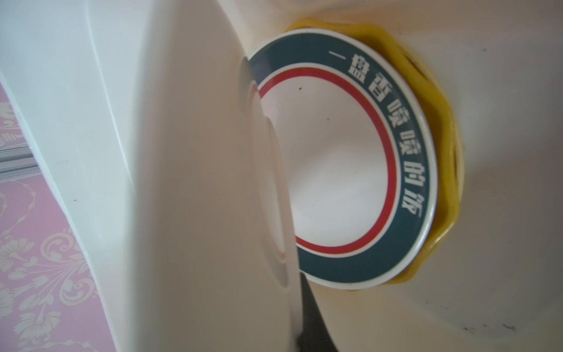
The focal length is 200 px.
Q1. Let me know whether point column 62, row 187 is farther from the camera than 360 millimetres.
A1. No.

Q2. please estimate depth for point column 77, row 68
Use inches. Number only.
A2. 5.4

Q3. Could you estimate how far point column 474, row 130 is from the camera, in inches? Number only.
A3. 4.5

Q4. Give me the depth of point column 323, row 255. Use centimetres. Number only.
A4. 16.2

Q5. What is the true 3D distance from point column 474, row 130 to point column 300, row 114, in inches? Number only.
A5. 4.1

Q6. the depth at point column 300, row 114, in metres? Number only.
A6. 0.142

